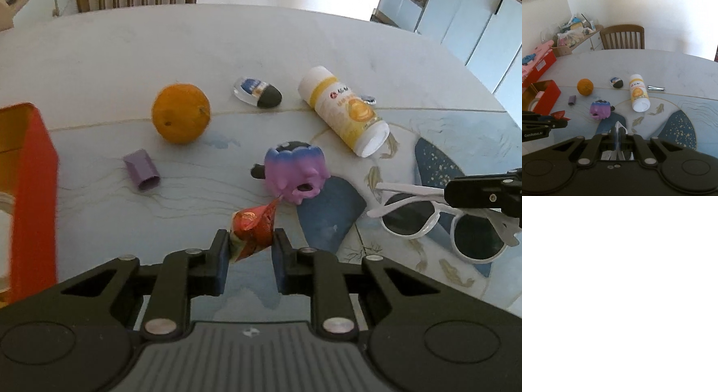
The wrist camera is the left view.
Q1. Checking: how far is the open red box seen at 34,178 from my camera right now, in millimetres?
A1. Roughly 184 millimetres

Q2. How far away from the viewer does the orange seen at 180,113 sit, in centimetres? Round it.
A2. Roughly 25 centimetres

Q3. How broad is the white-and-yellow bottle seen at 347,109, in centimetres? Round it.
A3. Roughly 4 centimetres

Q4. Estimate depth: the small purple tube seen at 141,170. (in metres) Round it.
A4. Roughly 0.24 metres

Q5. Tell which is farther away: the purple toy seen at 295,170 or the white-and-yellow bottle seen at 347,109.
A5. The white-and-yellow bottle

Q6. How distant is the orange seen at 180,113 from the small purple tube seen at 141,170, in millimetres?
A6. Roughly 57 millimetres

